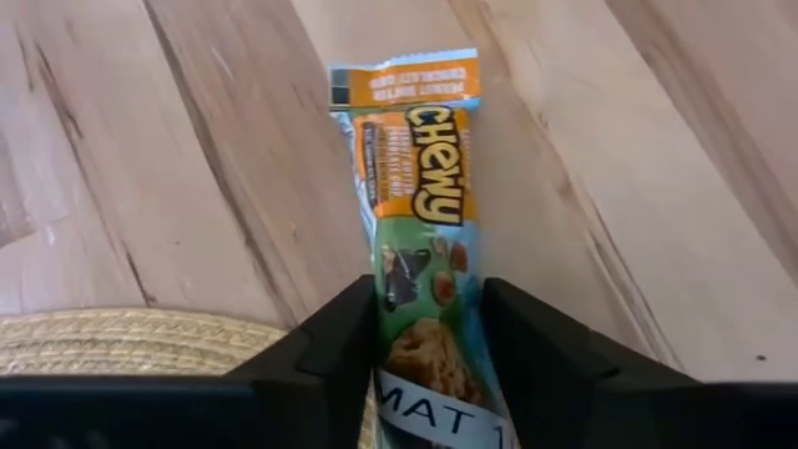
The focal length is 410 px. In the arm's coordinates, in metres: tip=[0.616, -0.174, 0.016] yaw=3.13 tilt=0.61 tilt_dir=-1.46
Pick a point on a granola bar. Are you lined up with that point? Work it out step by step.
Granola bar: at (424, 187)
Going straight down, the gripper lands at: (439, 298)
Error right in the picture ≈ -0.002 m
Error up in the picture ≈ 0.023 m
Picture right, in the arm's axes = (cos(yaw), sin(yaw)) = (cos(3.13), sin(3.13)) = (-1.000, 0.012)
Picture up, in the arm's axes = (-sin(yaw), cos(yaw)) = (-0.012, -1.000)
Move = error right × picture right + error up × picture up = -0.002 × (-1.000, 0.012) + 0.023 × (-0.012, -1.000) = (0.002, -0.023) m
Target = tip + move = (0.616, -0.174) + (0.002, -0.023) = (0.618, -0.197) m
Length of the move = √(0.002² + (-0.023)²) = 0.023 m
Lined up (within 0.02 m)? 0.023 ≥ 0.02, so no
